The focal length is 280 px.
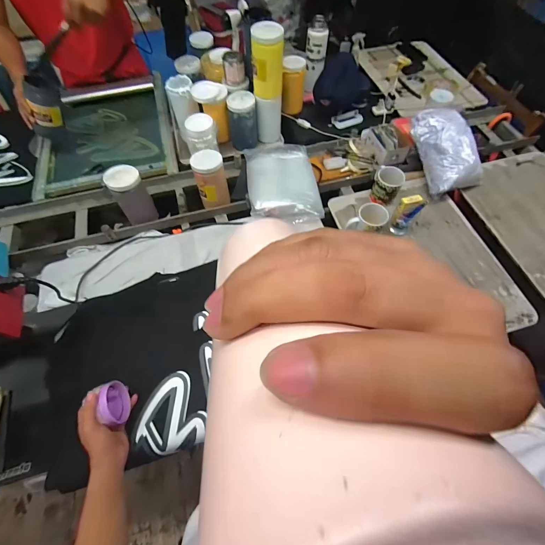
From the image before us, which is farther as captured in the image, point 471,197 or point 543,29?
point 543,29

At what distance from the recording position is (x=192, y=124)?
92.4cm

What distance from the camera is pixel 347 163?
101.2cm

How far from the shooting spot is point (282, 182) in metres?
0.927

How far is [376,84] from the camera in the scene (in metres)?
1.259

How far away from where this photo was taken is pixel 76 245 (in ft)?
2.988

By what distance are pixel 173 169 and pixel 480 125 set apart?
125.1 centimetres

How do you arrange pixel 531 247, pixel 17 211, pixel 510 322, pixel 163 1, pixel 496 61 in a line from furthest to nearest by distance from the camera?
pixel 163 1, pixel 496 61, pixel 17 211, pixel 531 247, pixel 510 322

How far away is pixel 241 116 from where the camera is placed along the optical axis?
94.2cm

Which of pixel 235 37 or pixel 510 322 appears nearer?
pixel 510 322

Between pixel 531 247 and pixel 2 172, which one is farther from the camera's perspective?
pixel 2 172

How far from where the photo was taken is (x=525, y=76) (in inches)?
53.09

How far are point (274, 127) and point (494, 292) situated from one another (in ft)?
2.947

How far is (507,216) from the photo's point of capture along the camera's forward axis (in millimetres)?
907

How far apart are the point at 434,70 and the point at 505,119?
38.9 cm

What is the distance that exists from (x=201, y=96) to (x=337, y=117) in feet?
1.774

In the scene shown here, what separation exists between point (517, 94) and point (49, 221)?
100.35 inches

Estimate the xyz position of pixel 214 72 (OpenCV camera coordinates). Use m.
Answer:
(-0.234, -0.803, 1.124)

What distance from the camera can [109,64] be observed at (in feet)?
3.651

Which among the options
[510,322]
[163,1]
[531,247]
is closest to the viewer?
[510,322]

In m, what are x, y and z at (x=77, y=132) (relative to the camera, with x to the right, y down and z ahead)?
(-0.771, -0.554, 1.107)

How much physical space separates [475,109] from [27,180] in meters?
1.819

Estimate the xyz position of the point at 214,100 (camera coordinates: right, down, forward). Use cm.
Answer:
(-19.5, -58.0, 94.7)
